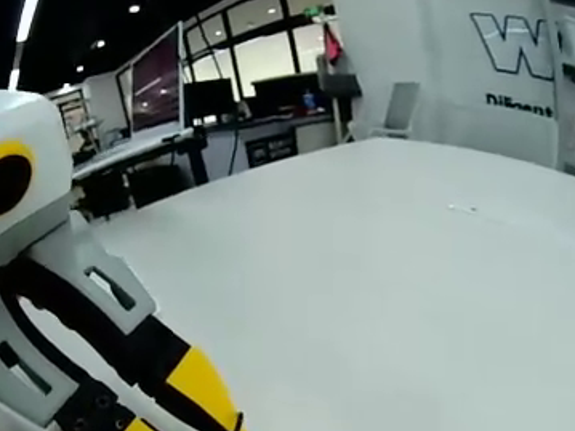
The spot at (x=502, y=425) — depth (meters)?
Looks like 0.132 m.
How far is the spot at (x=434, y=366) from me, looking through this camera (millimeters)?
It's 182 mm away.
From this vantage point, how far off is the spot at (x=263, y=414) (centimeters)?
Estimated at 15.9 cm.
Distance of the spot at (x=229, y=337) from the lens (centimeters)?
Estimated at 22.3 cm.
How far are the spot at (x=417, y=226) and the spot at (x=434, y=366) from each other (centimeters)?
roughly 22.8 cm
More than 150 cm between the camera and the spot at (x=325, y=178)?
no
